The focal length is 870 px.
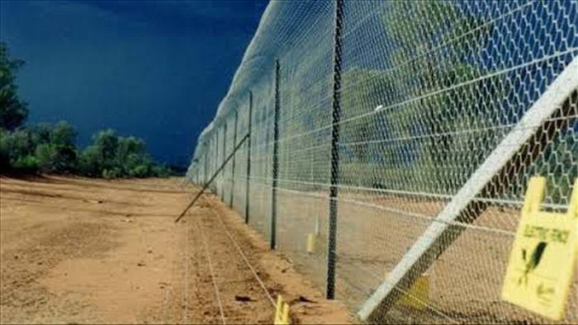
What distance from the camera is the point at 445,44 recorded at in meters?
4.11

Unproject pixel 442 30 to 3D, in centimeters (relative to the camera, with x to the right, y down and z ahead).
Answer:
(74, -64, 424)

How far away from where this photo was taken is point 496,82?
11.8ft

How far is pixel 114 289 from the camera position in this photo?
6.91 m

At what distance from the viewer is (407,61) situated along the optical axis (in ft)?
15.6

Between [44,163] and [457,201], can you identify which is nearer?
[457,201]

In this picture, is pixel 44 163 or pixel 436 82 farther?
pixel 44 163

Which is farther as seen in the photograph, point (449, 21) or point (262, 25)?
point (262, 25)

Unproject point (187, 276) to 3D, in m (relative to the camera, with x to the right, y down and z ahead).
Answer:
(-0.92, 1.03, 7.88)

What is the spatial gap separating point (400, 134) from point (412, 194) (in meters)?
0.49

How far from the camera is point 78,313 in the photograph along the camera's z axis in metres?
5.78

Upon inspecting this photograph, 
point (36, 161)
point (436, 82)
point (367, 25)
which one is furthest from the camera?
point (36, 161)

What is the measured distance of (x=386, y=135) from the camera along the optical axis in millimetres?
5047

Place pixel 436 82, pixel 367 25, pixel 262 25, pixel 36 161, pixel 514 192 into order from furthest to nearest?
pixel 36 161 → pixel 262 25 → pixel 367 25 → pixel 436 82 → pixel 514 192

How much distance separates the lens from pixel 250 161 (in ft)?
48.4

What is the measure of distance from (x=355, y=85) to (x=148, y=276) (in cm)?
295

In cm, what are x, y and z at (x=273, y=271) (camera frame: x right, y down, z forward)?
(-15, 106, 844)

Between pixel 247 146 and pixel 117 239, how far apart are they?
4736mm

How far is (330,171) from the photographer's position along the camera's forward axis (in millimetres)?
6348

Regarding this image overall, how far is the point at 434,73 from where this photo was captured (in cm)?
436

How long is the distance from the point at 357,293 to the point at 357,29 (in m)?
1.77

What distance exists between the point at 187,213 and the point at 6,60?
3982 cm

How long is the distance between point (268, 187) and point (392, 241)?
596 centimetres
